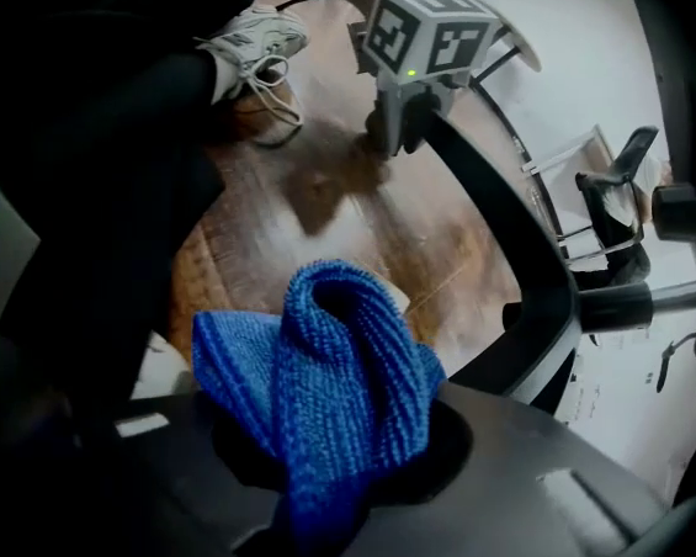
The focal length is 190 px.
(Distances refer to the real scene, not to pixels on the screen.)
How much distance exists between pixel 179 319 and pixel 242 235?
9.1cm

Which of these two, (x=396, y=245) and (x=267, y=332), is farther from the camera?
(x=396, y=245)

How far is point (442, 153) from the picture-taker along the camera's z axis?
171 millimetres

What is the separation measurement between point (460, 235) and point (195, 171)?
0.39 m

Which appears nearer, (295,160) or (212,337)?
(212,337)

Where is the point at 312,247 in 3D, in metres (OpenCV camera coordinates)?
(-0.036, -0.031, 0.181)

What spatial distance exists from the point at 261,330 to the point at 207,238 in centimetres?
11.7

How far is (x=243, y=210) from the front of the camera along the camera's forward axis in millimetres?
157

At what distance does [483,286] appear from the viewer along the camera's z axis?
1.018 feet

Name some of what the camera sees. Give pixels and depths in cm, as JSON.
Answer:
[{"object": "bunched blue cloth", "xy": [325, 370], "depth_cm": 7.1}]

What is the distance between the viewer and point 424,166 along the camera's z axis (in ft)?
0.98

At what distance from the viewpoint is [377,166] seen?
0.24 meters

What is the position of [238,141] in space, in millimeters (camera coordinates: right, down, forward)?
(-125, -156, 162)

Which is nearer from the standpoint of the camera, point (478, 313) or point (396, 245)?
point (396, 245)

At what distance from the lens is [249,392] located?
0.07m

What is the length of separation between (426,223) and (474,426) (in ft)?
0.87

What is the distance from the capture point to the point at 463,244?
0.991 feet

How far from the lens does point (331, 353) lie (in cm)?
7.3
